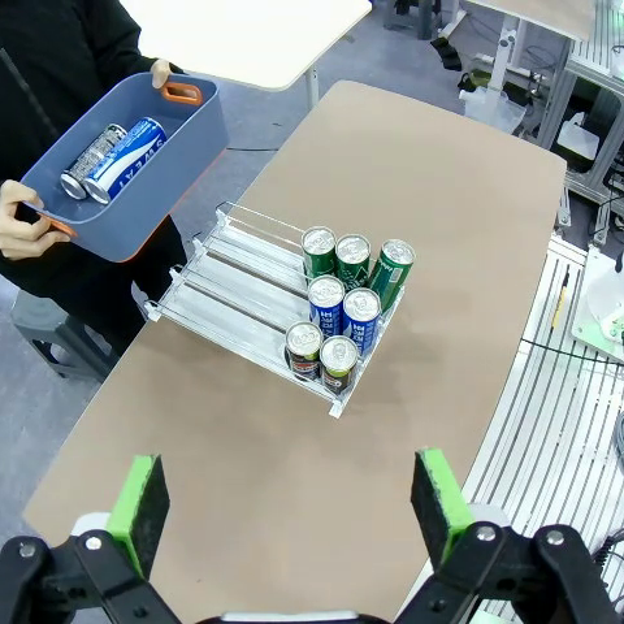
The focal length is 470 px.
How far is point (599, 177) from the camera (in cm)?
172.9
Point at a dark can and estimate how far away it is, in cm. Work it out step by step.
Position in the image: (338, 351)
Opposite edges: (321, 364), (355, 364)
Span in pixels = 355 - 321 = 34 px
True span ≈ 4.5 cm
Distance = focal length * true span / span in pixels = 470 * 4.5 / 34 = 62.2 cm
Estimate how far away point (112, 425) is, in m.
0.73
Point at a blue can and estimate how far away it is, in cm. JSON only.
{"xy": [146, 137], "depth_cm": 61.8}
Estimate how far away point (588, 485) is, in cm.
72.7
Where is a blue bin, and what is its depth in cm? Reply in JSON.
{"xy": [113, 230], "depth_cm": 54.7}
